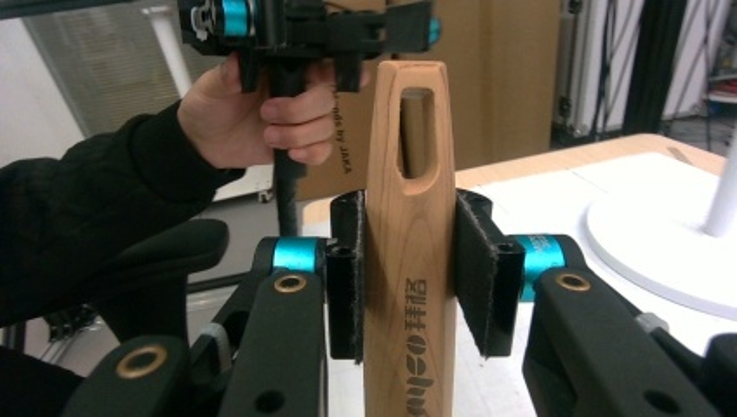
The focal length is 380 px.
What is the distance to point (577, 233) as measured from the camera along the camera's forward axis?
0.396 meters

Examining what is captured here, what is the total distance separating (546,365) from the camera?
70mm

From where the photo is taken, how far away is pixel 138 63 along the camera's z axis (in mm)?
1800

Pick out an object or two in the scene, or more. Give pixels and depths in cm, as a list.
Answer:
- wooden handle (409, 216): 8.1 cm

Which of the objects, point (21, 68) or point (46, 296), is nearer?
point (46, 296)

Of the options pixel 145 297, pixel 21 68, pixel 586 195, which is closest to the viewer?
pixel 145 297

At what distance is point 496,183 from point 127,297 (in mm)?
465

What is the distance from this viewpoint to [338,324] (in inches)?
3.04

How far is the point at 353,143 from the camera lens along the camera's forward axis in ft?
6.307

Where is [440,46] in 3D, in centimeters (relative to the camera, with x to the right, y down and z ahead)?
(32.5, -72.6, 169.0)

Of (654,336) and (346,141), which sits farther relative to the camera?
(346,141)

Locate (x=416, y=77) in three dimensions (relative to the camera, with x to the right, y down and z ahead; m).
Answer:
(0.009, -0.024, 0.070)

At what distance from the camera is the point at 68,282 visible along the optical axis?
0.328 m

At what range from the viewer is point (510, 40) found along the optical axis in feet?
5.764

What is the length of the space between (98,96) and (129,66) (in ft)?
0.701

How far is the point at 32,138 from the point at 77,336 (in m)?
1.287

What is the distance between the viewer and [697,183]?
0.428 m
